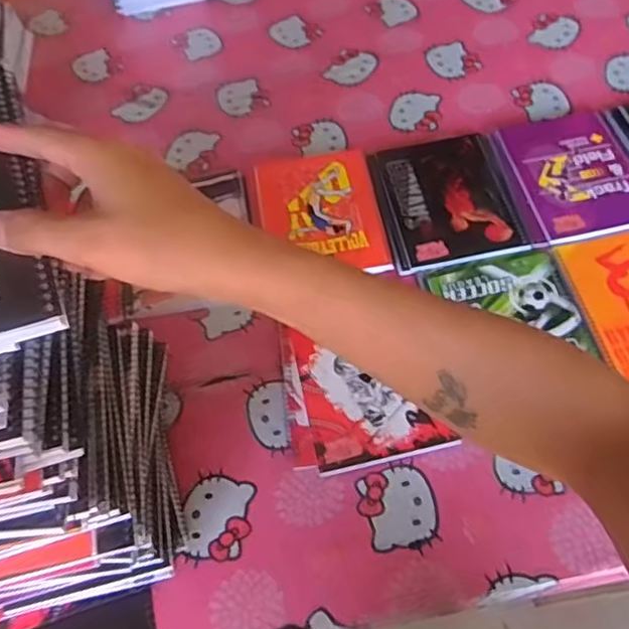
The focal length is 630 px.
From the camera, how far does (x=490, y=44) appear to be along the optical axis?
3.179 feet

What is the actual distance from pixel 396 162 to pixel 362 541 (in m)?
0.483

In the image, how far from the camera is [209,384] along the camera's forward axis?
70.6cm

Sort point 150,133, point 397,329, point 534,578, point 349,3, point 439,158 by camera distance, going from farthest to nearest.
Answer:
point 349,3
point 150,133
point 439,158
point 534,578
point 397,329

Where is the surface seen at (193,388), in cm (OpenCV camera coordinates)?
(-13.2, 8.2, 70.3)

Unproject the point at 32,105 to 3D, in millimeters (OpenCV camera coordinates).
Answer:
(-434, -324, 996)

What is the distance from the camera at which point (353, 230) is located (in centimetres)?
78.2

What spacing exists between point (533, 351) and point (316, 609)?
375 mm

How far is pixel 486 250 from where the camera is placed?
2.475 ft

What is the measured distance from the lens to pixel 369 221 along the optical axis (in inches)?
31.04

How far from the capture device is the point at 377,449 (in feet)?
2.095

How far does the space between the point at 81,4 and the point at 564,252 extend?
37.06 inches

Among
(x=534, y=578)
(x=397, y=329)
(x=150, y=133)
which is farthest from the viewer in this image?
(x=150, y=133)

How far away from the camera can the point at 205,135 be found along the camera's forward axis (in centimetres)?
91.8

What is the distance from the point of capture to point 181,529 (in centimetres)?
62.4

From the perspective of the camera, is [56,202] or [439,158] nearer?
[56,202]

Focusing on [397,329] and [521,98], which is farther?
[521,98]

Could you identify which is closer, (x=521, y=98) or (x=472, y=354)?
(x=472, y=354)

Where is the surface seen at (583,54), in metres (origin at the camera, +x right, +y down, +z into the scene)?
(0.410, -0.395, 0.943)

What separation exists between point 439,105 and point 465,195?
18.9cm

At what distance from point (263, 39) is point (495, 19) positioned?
37.7 cm

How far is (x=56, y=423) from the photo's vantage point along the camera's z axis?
1.241 feet

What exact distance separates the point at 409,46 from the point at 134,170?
801 millimetres
